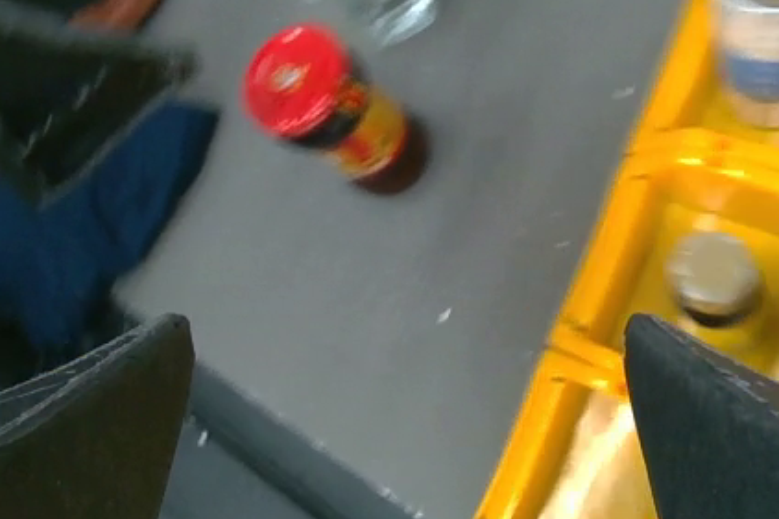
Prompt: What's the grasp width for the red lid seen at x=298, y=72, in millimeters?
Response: 63mm

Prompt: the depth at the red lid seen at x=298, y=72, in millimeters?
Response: 401mm

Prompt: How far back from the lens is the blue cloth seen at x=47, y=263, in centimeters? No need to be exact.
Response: 56cm

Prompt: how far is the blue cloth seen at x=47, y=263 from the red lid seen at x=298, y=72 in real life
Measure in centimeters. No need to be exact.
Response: 30cm

